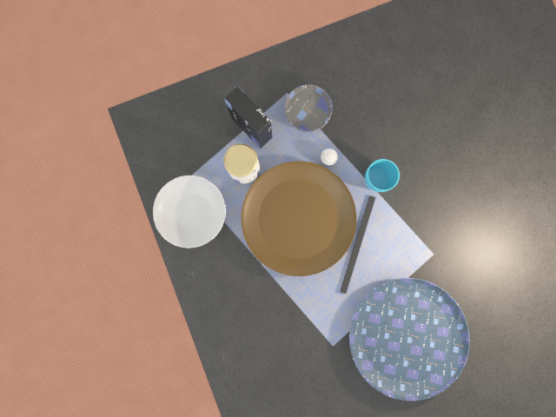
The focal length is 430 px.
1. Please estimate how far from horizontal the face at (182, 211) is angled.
0 deg
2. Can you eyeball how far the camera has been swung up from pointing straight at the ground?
5 deg
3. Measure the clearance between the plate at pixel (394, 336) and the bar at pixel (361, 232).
4 cm
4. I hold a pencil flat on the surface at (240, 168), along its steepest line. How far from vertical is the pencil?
90 deg
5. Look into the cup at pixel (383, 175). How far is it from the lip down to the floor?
6 cm
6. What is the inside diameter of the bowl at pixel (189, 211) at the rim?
16 cm
